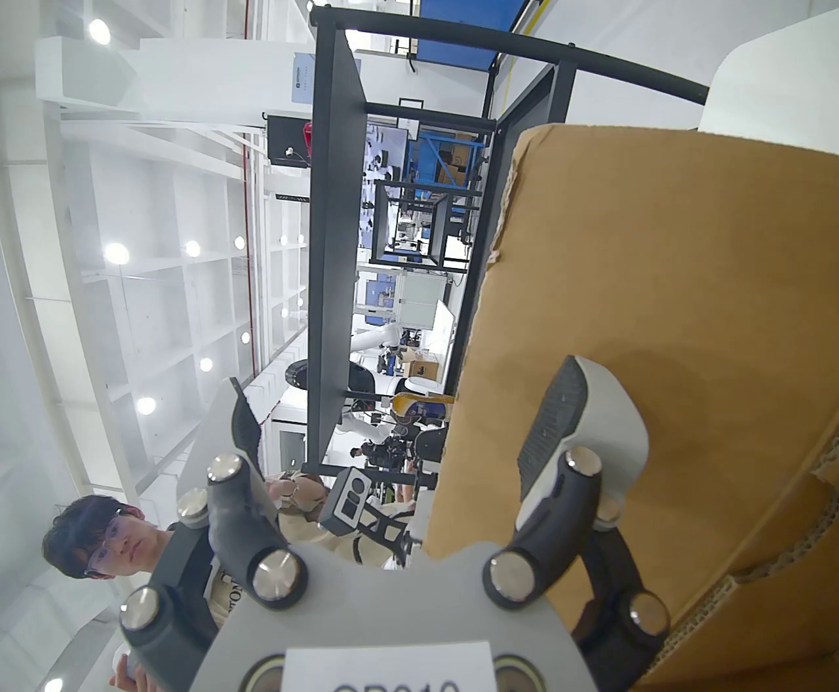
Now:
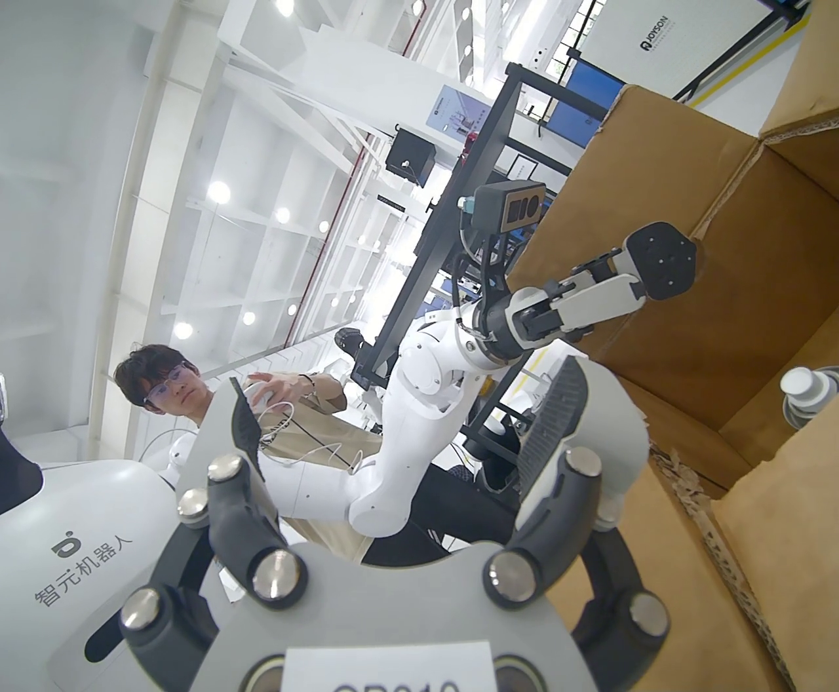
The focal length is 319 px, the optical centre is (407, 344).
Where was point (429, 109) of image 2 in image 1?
[290, 84]
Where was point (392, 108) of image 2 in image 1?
[253, 97]
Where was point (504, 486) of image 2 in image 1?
hidden
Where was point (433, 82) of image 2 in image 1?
[284, 54]
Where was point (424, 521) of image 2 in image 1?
hidden
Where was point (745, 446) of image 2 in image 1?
out of view
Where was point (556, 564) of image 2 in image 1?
on the gripper
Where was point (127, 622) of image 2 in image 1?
on the gripper
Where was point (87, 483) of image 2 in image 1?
out of view
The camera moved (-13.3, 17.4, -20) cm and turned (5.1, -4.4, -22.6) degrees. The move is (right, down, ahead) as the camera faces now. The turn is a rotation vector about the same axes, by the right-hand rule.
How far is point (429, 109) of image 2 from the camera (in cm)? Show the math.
In image 1: (290, 84)
Lens distortion: too large to triangulate
Depth: about 323.6 cm
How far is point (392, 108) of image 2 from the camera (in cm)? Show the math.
In image 1: (253, 97)
Lens distortion: too large to triangulate
Depth: about 332.1 cm
